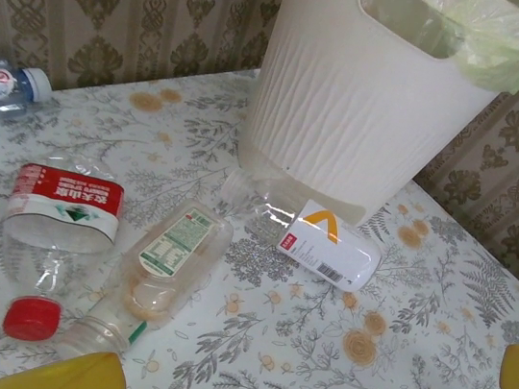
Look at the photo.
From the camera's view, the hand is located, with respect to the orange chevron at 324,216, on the left.
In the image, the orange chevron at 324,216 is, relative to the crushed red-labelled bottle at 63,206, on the right.
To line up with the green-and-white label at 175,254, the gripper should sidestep left.
